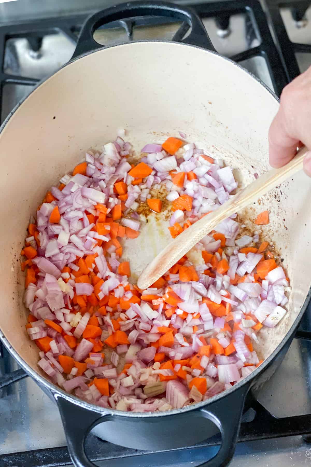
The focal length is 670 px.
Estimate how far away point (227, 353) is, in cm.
54.3
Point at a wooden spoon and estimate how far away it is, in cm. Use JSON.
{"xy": [217, 217], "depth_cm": 52.5}
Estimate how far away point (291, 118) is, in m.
0.429
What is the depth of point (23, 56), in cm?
66.6
